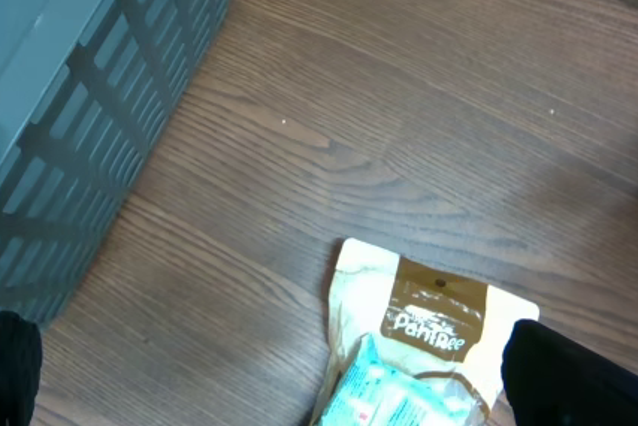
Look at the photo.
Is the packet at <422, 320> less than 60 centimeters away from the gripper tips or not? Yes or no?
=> yes
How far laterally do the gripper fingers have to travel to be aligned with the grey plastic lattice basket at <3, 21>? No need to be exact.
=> left: 23 centimeters
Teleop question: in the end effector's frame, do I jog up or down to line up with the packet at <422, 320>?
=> down
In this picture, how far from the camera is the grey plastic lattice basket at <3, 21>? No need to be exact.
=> approximately 42 centimeters
